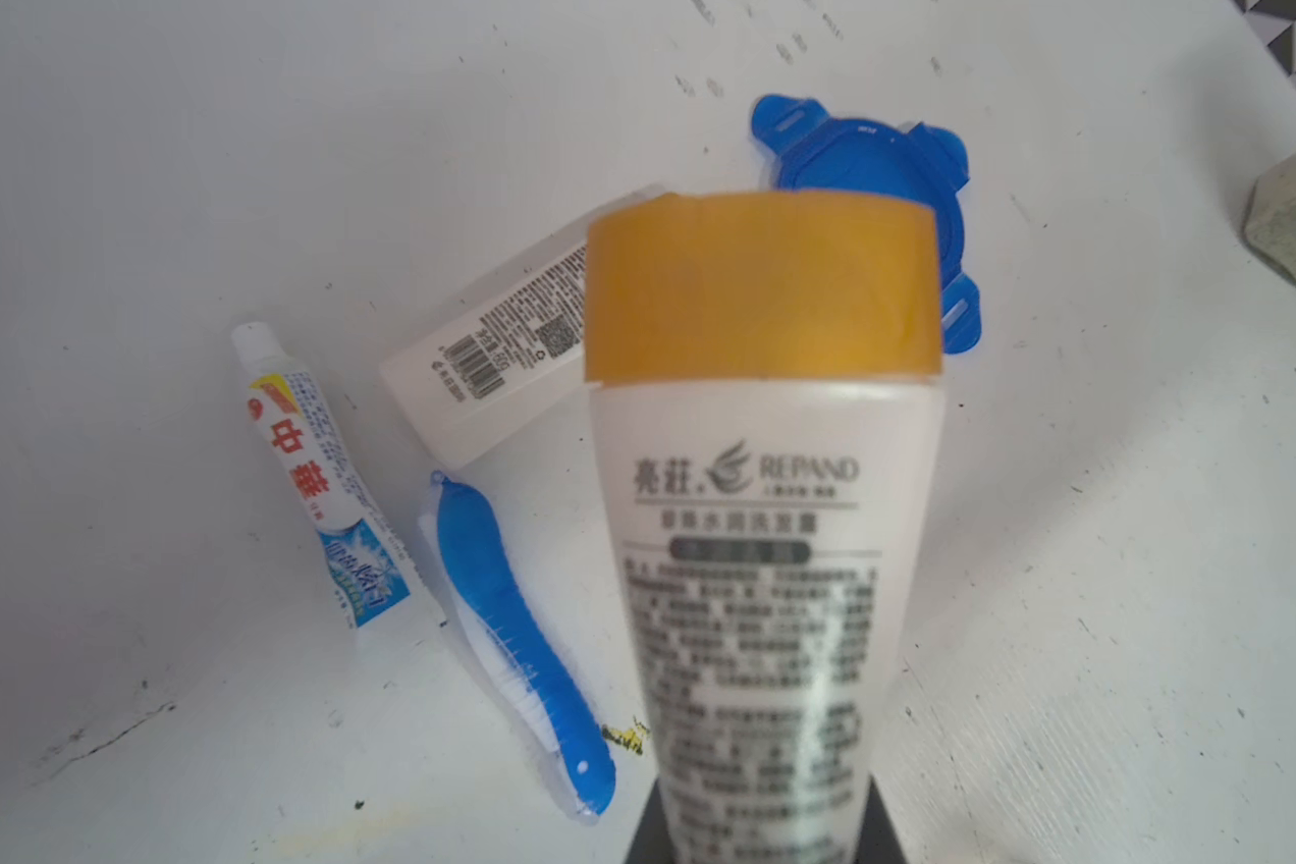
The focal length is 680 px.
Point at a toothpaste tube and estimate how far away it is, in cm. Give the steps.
Pixel: (368, 558)
Edge pixels: (239, 326), (390, 608)
Size in the image = √((390 − 239)² + (608 − 326)²) = 320 px
Actual size ≈ 9.8 cm
Depth = focal length × actual size / size in the image = 680 × 9.8 / 320 = 20.8 cm
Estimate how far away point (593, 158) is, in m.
0.266
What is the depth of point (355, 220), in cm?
23.6
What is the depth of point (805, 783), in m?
0.060
